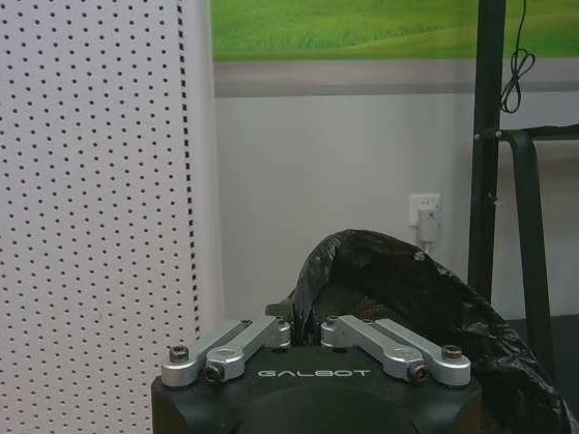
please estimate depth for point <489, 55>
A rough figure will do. Roughly 36 inches
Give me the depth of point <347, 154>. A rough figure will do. Roughly 41 inches
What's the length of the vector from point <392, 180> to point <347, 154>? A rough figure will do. Roughly 5 inches
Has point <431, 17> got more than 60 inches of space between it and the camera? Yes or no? No
